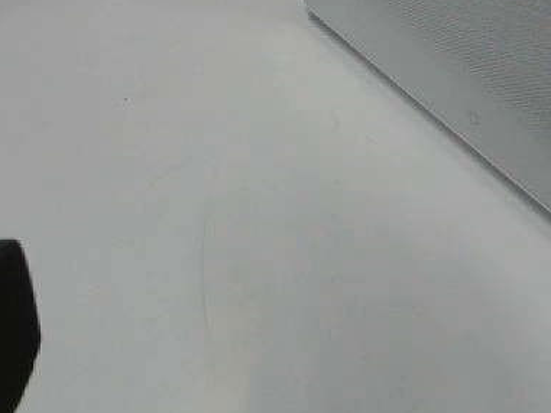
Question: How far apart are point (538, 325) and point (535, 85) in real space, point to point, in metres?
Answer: It comes to 0.125 m.

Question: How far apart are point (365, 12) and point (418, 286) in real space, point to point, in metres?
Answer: It comes to 0.187 m.

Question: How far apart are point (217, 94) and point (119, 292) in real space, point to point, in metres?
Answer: It comes to 0.160 m.

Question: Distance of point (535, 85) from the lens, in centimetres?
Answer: Point (535, 85) sits about 35.5 cm away.

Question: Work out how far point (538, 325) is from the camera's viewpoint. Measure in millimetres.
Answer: About 376 mm from the camera.

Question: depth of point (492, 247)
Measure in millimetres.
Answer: Somewhere near 406 mm.

